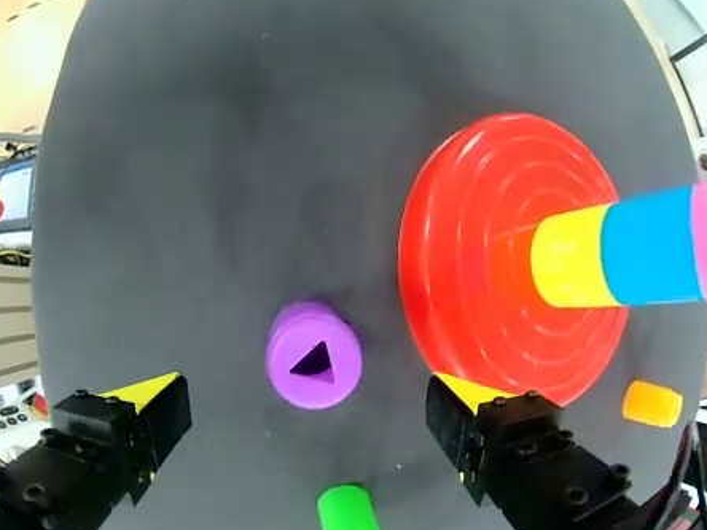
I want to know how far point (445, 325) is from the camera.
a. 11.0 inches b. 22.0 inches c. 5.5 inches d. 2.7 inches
c
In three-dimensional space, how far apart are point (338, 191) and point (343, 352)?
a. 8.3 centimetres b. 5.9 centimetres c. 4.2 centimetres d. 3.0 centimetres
a
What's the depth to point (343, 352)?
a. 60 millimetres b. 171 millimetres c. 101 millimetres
c
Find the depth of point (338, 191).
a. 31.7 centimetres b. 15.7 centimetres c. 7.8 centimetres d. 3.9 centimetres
b
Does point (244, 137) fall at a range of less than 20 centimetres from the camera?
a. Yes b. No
a
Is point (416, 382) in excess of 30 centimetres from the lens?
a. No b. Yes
a
